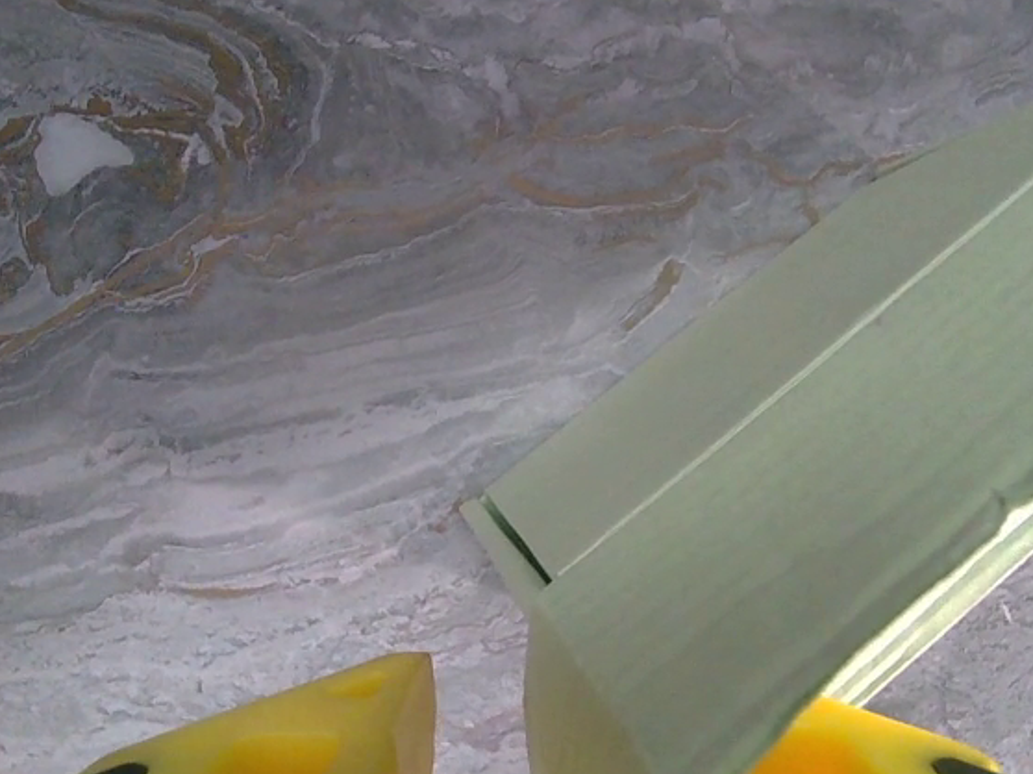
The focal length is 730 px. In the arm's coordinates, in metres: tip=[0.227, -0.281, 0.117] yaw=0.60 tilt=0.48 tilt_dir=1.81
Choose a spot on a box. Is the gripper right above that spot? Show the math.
Box: at (813, 510)
Where the gripper would land: (466, 550)
Offset right in the picture ≈ 0.031 m
Offset up in the picture ≈ 0.024 m
Picture right, in the arm's axes = (cos(yaw), sin(yaw)) = (cos(0.60), sin(0.60)) = (0.825, 0.565)
Picture up, in the arm's axes = (-sin(yaw), cos(yaw)) = (-0.565, 0.825)
Move = offset right * picture right + offset up * picture up = 0.031 * (0.825, 0.565) + 0.024 * (-0.565, 0.825) = (0.012, 0.037) m
Target = tip + move = (0.227, -0.281) + (0.012, 0.037) = (0.239, -0.244) m
Distance to move = sqrt(0.012^2 + 0.037^2) = 0.039 m
Lined up (within 0.02 m)? 0.039 >= 0.02, so no
